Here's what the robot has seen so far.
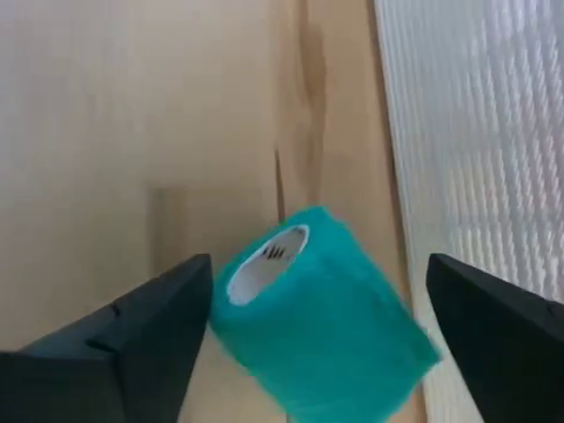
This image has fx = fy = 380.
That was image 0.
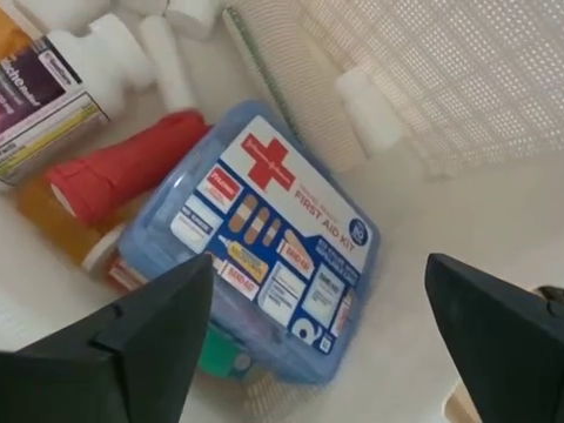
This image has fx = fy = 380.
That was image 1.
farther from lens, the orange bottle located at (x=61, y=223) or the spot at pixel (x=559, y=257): the orange bottle located at (x=61, y=223)
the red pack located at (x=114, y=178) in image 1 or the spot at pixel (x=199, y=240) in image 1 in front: the spot at pixel (x=199, y=240) in image 1
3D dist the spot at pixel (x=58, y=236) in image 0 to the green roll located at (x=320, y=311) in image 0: 0.07 m
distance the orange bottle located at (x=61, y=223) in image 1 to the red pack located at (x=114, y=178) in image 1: 0.05 m
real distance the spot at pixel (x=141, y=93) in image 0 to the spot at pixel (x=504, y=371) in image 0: 0.12 m
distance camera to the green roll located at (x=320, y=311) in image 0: 0.09 m
